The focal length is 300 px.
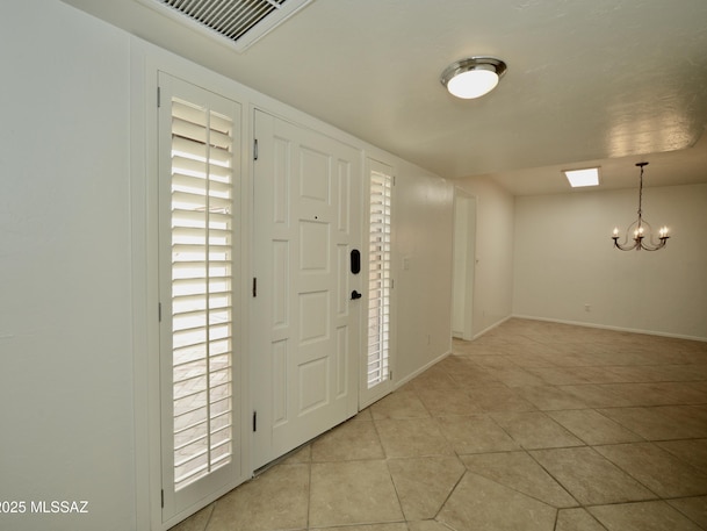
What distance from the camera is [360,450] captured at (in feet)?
6.97

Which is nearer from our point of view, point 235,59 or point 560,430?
point 235,59

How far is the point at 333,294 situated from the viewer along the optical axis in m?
2.29

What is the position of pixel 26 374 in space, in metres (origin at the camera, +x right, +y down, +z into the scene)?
(-1.19, 0.39, 1.08)

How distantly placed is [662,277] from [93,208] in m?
7.59

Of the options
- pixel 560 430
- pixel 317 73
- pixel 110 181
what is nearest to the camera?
pixel 110 181

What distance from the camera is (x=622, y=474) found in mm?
1919

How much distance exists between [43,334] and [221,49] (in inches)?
55.0

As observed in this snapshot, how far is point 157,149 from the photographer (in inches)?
53.2

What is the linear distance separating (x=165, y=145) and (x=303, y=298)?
117 centimetres

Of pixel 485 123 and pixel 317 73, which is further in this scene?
pixel 485 123

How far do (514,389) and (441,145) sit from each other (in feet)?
8.45

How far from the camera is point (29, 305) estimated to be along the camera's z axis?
3.55ft

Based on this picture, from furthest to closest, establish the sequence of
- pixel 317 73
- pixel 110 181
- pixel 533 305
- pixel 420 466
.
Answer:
pixel 533 305 → pixel 420 466 → pixel 317 73 → pixel 110 181

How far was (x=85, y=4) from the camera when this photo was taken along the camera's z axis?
1.14 m

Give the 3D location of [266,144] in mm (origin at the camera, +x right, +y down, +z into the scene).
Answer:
(-527, -730, 1799)

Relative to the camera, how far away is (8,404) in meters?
1.04

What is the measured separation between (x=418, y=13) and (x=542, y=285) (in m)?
6.50

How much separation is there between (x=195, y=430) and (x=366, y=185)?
2.26 meters

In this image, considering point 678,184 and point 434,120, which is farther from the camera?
point 678,184

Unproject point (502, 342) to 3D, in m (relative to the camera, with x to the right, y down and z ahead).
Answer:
(2.39, 1.23, 4.80)

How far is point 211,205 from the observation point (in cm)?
154

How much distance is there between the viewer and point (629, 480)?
1.87m
